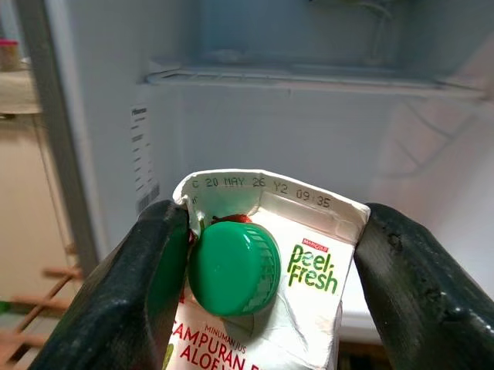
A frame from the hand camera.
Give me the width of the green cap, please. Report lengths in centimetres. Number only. 2.7
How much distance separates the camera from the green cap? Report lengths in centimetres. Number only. 8.4
